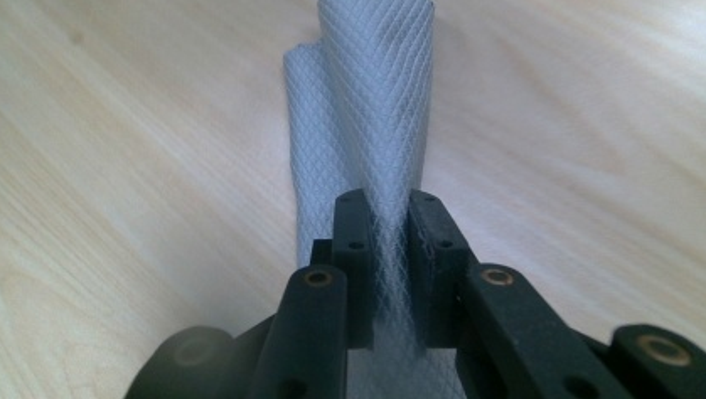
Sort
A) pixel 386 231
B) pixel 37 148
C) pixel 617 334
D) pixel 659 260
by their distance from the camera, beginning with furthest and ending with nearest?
pixel 37 148 → pixel 659 260 → pixel 386 231 → pixel 617 334

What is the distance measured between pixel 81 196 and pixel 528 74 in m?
0.177

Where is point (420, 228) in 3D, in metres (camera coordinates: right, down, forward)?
(0.015, 0.006, 0.082)

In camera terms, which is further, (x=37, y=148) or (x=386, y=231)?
(x=37, y=148)

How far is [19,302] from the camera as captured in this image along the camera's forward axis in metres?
0.127

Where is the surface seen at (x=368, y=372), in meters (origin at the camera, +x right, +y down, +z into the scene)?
(0.004, 0.041, 0.086)

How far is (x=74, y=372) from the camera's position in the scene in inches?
4.73

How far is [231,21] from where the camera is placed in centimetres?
15.5

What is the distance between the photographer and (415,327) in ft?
0.277

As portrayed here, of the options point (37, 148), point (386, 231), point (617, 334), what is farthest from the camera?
point (37, 148)

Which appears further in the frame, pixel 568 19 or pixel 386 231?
pixel 568 19

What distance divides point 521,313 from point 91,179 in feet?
0.498

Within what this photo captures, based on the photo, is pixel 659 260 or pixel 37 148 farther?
pixel 37 148

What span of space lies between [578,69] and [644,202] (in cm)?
5.5

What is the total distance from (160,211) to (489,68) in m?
0.136

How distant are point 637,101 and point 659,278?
0.213 ft

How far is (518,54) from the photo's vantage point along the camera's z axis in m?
0.144

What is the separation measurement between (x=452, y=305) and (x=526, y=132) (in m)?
0.088

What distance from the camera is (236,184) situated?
5.32 inches

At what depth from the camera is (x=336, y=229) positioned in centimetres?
8.1

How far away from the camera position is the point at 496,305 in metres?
0.061

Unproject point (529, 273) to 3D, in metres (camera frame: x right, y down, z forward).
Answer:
(0.059, 0.025, 0.122)

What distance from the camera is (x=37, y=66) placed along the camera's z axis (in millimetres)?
153
